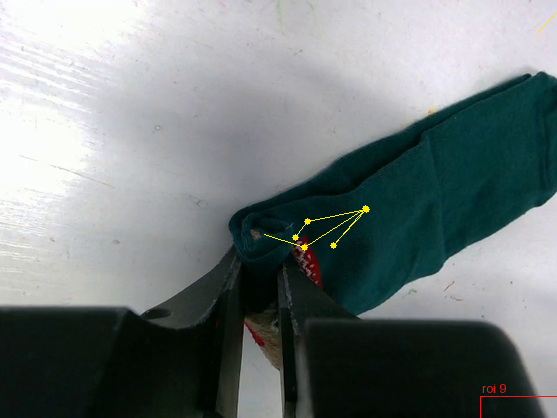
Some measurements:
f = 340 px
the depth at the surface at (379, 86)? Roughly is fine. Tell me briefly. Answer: Close to 15 centimeters.
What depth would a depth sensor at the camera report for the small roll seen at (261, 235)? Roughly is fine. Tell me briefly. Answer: Somewhere near 13 centimeters.
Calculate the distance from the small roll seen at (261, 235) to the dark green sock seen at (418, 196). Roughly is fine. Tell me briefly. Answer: Around 8 centimeters.
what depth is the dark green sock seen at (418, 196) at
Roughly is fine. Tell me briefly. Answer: 17 centimeters, roughly.
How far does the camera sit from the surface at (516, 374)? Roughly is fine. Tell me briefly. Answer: Somewhere near 3 centimeters.
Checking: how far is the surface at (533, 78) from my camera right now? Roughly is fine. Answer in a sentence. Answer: The camera is 17 centimeters from the surface at (533, 78).
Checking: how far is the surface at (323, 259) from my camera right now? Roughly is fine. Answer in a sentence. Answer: It's 16 centimeters away.
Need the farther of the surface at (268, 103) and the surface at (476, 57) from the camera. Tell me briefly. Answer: Farther: the surface at (476, 57)
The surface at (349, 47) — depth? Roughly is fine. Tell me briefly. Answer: Estimated at 14 centimeters.
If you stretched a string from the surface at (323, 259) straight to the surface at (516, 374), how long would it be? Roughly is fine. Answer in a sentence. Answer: That's roughly 13 centimeters.
